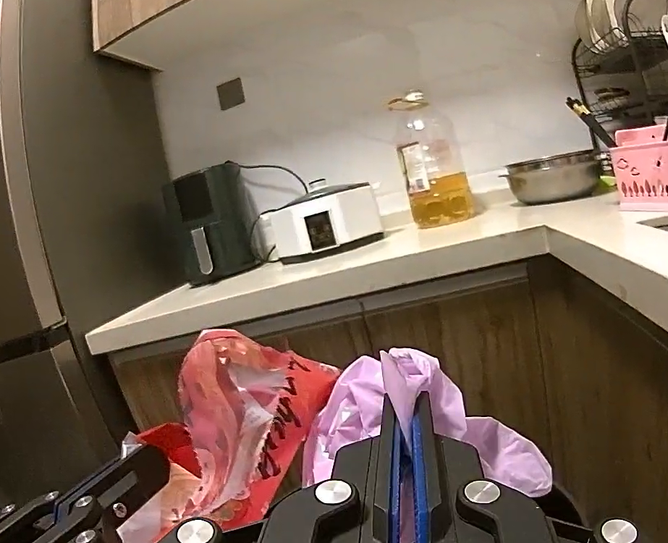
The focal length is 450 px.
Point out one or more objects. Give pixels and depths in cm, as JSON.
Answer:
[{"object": "crumpled pink plastic bag", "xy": [449, 418], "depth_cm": 12.5}, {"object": "red bag", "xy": [243, 410], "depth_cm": 16.5}]

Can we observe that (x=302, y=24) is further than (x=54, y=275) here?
Yes

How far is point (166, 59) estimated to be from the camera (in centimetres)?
124.3

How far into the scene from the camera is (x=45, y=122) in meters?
0.84

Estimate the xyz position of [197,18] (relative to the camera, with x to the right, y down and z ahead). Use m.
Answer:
(-0.400, -0.691, 1.032)

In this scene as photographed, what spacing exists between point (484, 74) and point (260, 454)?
1246 millimetres

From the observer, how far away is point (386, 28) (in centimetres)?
115.5

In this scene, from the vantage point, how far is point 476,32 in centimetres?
110.1

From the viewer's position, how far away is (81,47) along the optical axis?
955 mm

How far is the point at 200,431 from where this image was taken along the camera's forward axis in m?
0.16

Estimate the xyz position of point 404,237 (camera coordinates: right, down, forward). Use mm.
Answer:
(153, -74, 950)

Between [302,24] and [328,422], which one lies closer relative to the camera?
[328,422]

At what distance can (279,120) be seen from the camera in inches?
49.98

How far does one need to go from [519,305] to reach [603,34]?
71.1 centimetres

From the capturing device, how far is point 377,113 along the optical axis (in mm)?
1208

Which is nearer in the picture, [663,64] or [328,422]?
[328,422]

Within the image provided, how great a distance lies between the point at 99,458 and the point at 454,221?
3.224ft

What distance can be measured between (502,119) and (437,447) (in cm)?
122.8
